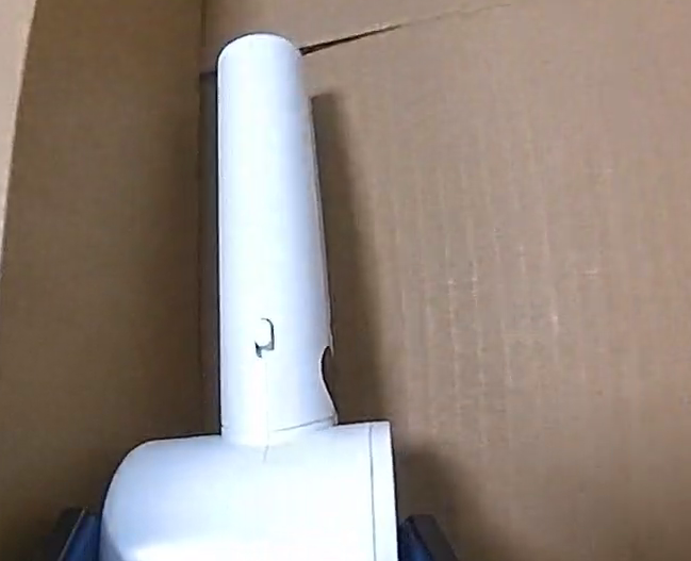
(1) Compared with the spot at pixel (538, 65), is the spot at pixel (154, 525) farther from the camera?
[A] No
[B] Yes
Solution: A
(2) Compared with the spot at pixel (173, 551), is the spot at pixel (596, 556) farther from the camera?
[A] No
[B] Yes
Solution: B
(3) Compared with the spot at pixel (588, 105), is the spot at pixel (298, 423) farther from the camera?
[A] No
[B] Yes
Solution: A
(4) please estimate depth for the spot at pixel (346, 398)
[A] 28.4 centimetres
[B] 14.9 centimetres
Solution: B
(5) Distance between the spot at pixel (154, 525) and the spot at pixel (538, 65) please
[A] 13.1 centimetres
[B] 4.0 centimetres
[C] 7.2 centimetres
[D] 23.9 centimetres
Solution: A
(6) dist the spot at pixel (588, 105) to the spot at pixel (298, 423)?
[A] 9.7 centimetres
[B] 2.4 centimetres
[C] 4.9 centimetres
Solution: A
